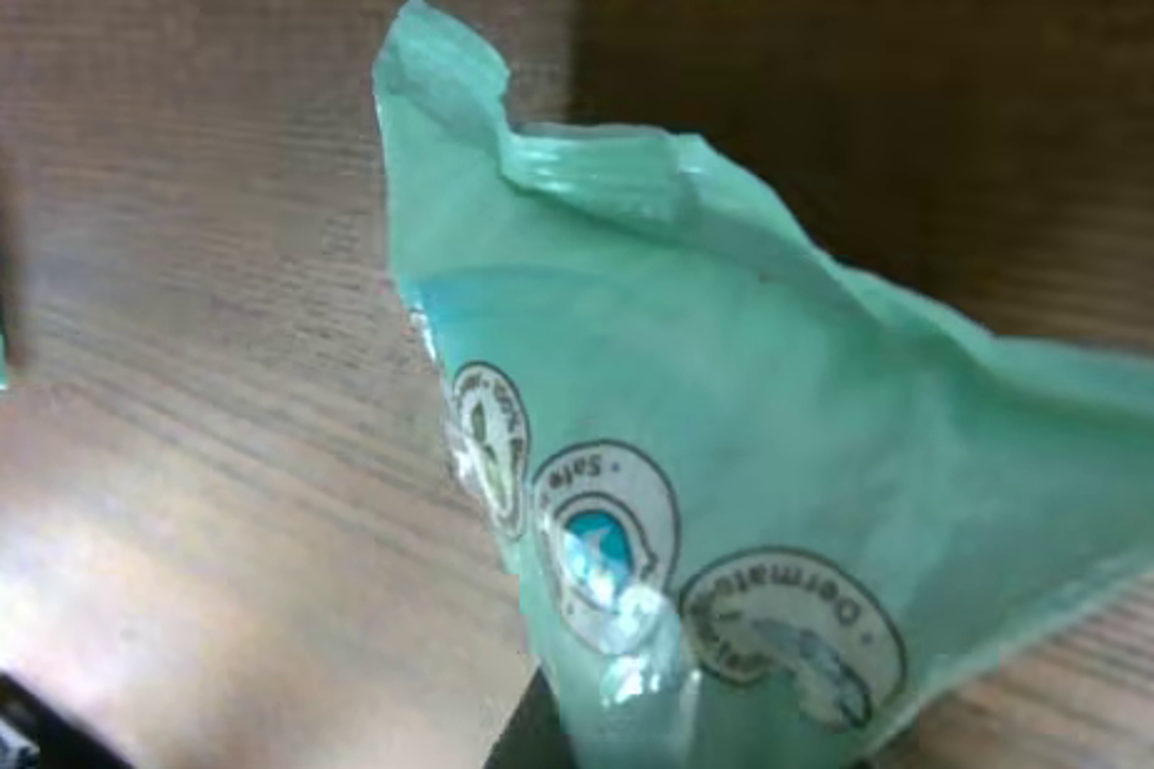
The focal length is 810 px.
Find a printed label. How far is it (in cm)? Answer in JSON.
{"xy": [775, 610], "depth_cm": 6.1}
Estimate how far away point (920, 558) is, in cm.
6.1
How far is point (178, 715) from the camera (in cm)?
33.3
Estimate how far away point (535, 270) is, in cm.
7.3
